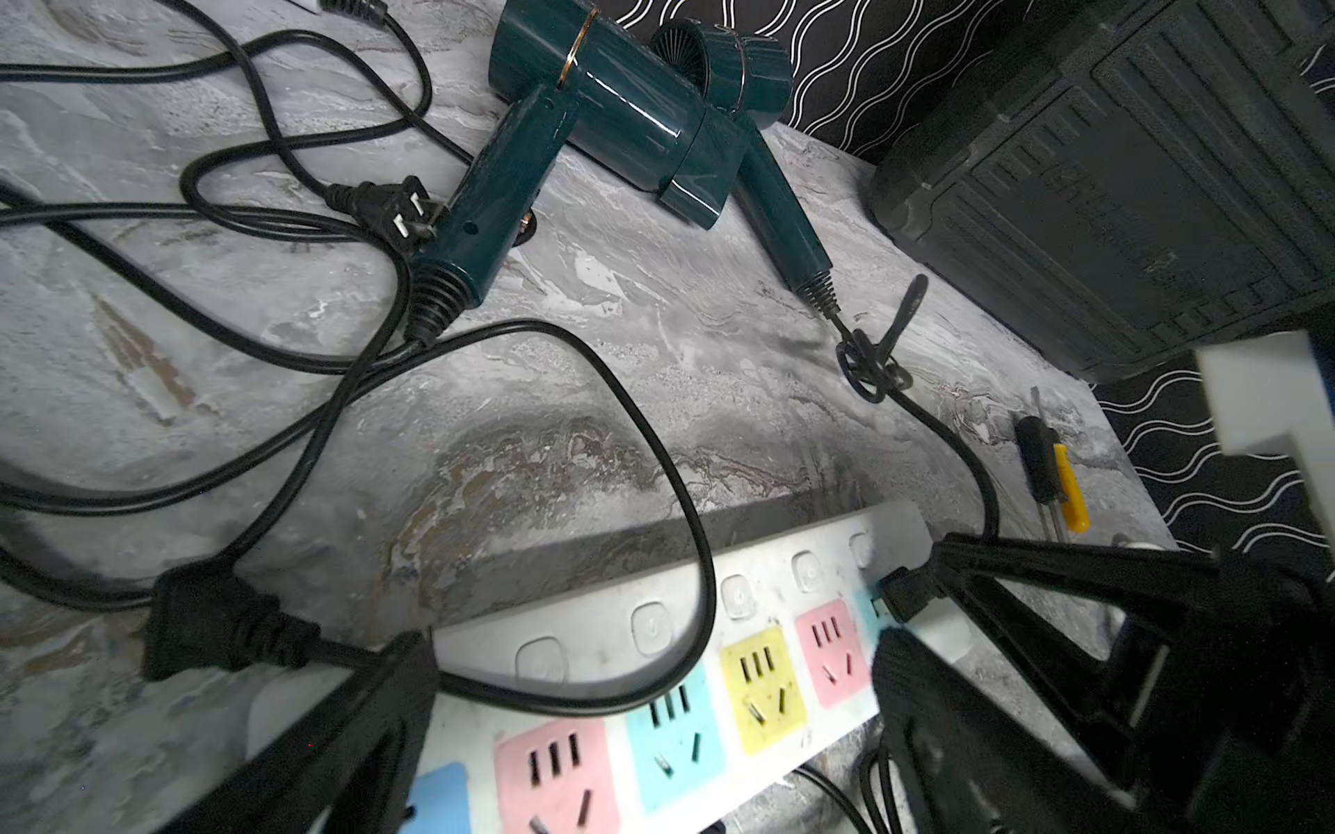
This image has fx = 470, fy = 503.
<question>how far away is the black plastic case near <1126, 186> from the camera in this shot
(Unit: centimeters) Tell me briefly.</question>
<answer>37.5 cm or so.</answer>
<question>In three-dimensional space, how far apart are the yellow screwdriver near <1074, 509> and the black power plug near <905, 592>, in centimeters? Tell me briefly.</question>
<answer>Somewhere around 28.7 cm.</answer>
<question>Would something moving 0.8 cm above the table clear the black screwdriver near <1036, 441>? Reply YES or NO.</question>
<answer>NO.</answer>
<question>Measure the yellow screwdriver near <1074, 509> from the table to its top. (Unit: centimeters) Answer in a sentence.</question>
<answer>It stands 1.9 cm high.</answer>
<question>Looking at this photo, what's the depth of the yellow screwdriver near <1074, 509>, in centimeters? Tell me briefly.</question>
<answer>Maybe 38.9 cm.</answer>
